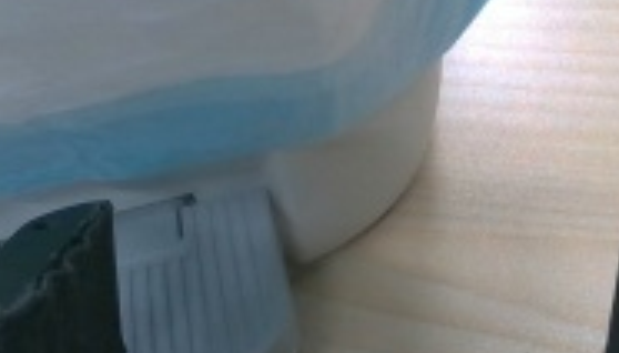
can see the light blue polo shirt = N.
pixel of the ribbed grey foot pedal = (201, 298)
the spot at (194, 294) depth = 5.0 in.
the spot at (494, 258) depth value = 6.3 in.
